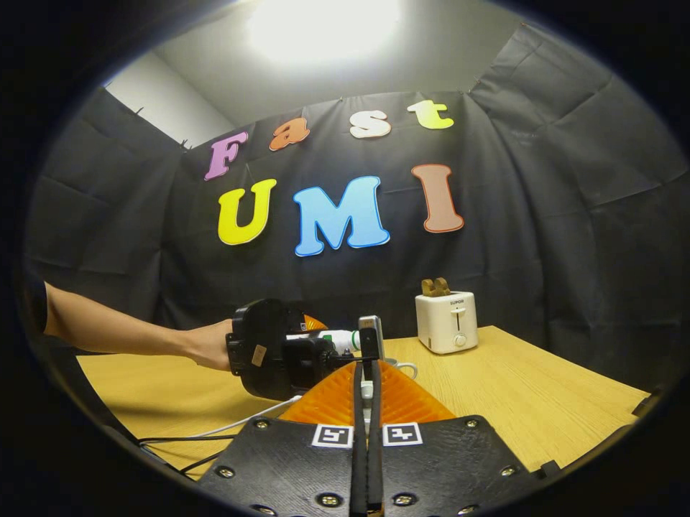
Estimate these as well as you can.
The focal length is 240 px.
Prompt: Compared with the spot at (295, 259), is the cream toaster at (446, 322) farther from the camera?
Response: No

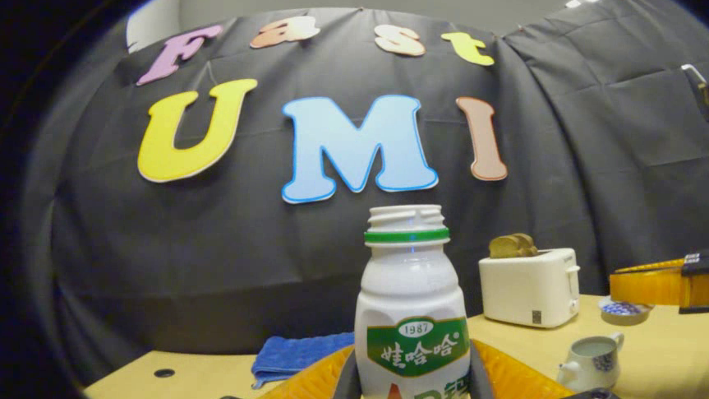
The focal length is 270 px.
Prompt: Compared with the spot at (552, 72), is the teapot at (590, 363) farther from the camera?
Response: No

